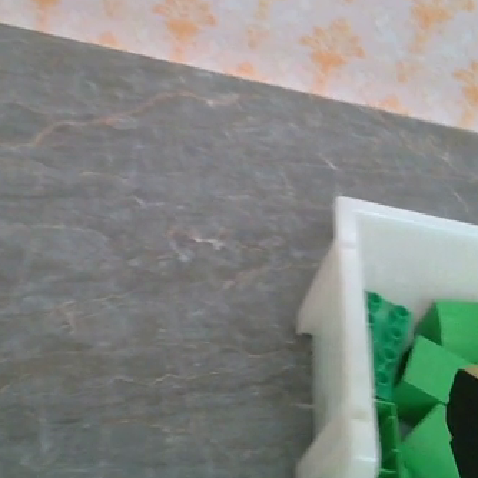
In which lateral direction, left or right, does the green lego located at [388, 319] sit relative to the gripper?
right
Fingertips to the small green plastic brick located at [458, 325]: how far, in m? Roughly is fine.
approximately 0.27 metres
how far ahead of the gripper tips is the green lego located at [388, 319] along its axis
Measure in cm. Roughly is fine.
approximately 19 centimetres
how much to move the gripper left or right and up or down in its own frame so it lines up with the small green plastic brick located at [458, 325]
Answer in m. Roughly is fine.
0.16 metres right / 0.13 metres down
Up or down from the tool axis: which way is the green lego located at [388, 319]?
down
